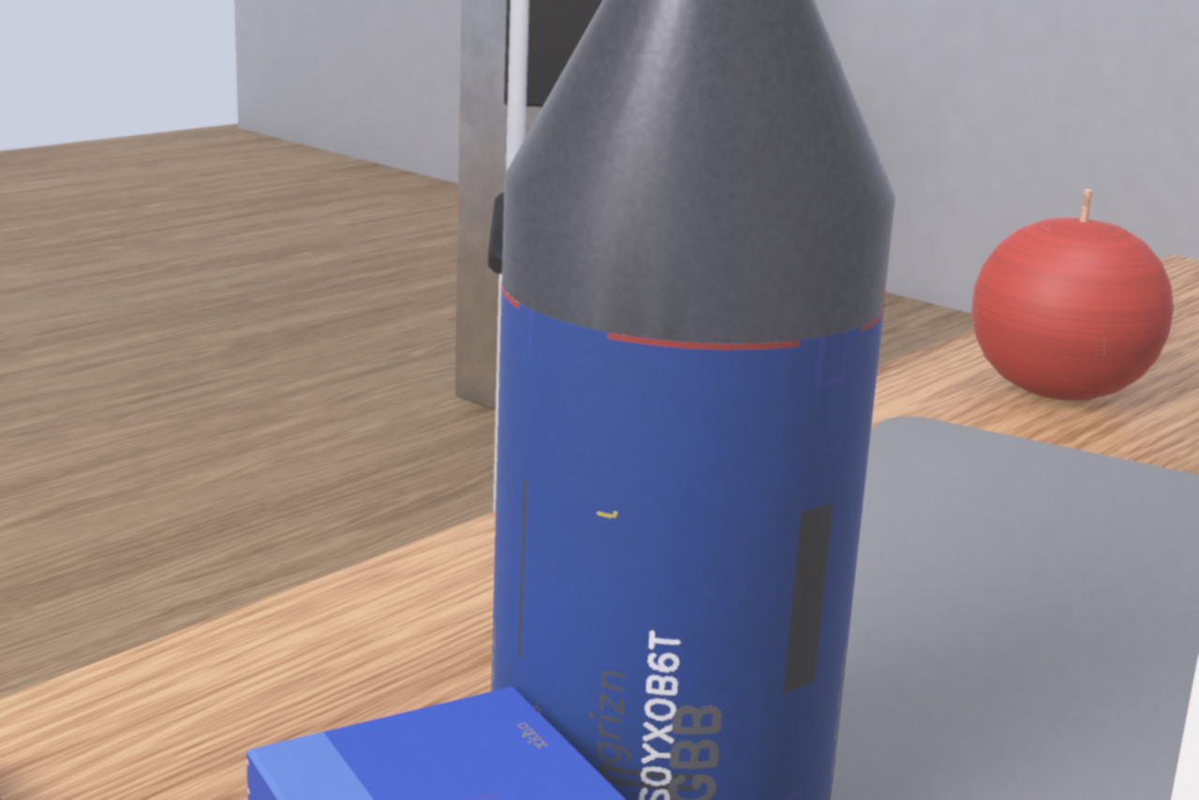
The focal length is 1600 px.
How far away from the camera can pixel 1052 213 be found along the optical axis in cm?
346.5

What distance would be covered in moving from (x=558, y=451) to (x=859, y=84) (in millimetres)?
3620

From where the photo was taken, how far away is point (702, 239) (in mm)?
222

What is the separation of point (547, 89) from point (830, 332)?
224.8 cm

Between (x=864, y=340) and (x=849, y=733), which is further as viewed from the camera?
(x=849, y=733)

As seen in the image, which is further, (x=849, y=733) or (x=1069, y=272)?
(x=1069, y=272)

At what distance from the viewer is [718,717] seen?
247mm

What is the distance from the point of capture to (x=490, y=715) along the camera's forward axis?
0.250 metres

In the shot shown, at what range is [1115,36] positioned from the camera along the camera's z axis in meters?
3.285

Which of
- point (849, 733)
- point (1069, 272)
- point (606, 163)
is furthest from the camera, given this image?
point (1069, 272)

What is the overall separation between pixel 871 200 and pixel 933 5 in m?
3.498

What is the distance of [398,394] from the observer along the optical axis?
2950 mm

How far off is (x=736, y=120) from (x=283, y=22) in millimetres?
5187

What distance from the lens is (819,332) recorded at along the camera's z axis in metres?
0.231

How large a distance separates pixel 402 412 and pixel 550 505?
2640 mm

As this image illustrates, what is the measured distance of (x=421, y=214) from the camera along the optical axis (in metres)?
4.345

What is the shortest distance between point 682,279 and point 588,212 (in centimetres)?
1.6

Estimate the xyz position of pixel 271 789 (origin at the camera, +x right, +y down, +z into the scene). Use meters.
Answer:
(-0.047, 0.056, 0.229)

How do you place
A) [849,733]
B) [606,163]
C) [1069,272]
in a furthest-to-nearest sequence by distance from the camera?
[1069,272]
[849,733]
[606,163]

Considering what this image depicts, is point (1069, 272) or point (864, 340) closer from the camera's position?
point (864, 340)

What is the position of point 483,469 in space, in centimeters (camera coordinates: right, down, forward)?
(-19.0, 11.4, 262.0)

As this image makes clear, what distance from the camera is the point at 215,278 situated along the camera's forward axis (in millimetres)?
3645

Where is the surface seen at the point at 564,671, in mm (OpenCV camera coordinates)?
(-5, 42, 250)
